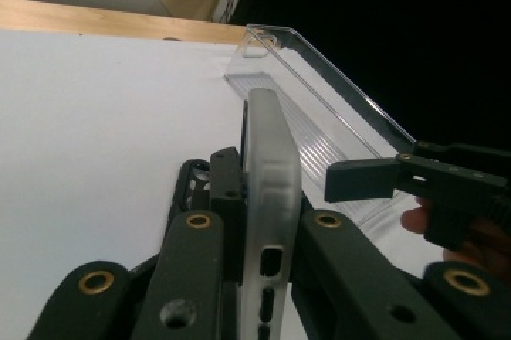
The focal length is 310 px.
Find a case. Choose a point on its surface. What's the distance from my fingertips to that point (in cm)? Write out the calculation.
Where the fingertips would meet: at (239, 175), depth ≈ 11.2 cm
Case: at (271, 213), depth ≈ 7.6 cm
Forward = object depth - fingertip depth = 7.6 - 11.2 = -3.6 cm
Right of the fingertips ≈ 0.5 cm
Down from the fingertips ≈ 0.9 cm
Distance = √(forward² + right² + down²) = √((-3.6)² + 0.5² + 0.9²) = 3.7 cm
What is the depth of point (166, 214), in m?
0.240
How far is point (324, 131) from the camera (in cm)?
42.1
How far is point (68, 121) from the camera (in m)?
0.260
